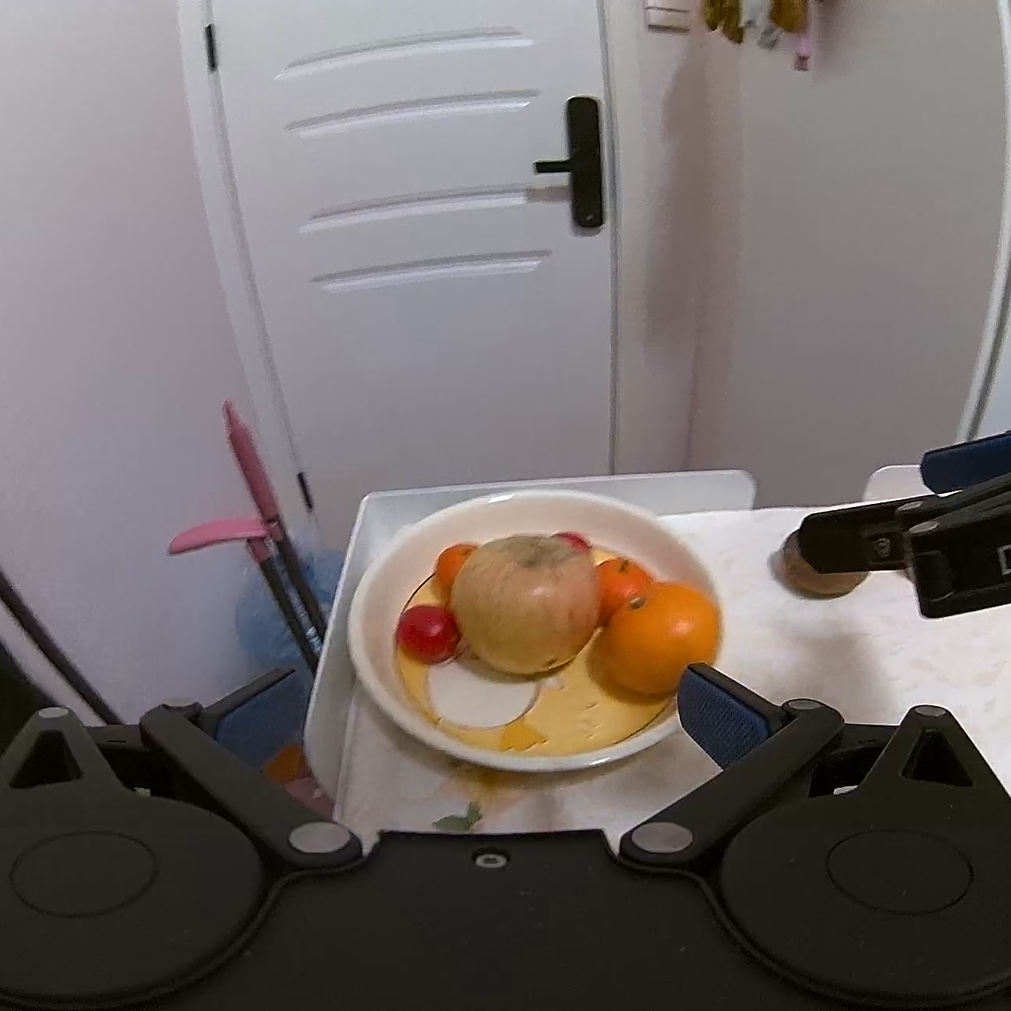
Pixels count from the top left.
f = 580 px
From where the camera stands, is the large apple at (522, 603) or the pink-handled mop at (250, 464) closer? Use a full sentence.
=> In the comparison between the large apple at (522, 603) and the pink-handled mop at (250, 464), the closer to the camera is the large apple.
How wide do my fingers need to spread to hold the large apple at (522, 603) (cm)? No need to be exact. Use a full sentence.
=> The physical width of the large apple at (522, 603) comes out to 7 cm.
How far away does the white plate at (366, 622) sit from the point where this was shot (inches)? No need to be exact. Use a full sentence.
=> Seen from the camera, the white plate at (366, 622) lies at a depth of 12 in.
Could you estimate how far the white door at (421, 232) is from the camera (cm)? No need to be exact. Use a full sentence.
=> The distance from the camera to the white door at (421, 232) is 102 cm.
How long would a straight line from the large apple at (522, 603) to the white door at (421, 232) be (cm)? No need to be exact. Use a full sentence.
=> Measured point to point, the large apple at (522, 603) and the white door at (421, 232) are 100 cm apart.
